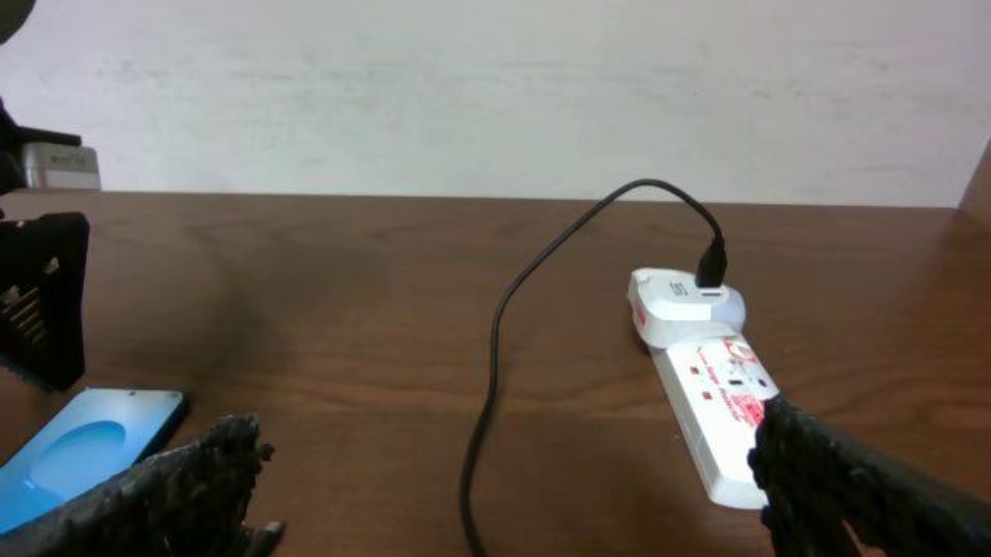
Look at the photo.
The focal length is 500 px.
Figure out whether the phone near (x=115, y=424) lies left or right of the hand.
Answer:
left
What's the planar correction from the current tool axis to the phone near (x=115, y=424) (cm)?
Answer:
left 22.4 centimeters, down 13.2 centimeters
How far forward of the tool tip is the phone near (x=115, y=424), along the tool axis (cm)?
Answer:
15.9 centimeters
